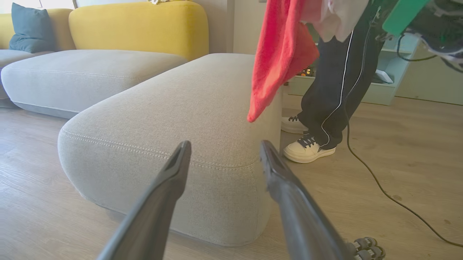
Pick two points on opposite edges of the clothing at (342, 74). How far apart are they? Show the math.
Real size ~ 18.6 cm
Opposite edges: (317, 67), (370, 83)
Size in pixels = sqrt((370 - 317)**2 + (83 - 67)**2) = 55 px
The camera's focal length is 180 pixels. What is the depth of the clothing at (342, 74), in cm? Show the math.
Depth = focal length * real size / size in pixels = 180 * 18.6 / 55 = 60.9 cm
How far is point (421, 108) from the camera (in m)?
1.372
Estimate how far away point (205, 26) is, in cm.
131.8
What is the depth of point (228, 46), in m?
1.483
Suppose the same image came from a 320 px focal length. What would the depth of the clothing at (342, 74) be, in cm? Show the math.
Depth = focal length * real size / size in pixels = 320 * 18.6 / 55 = 108.2 cm
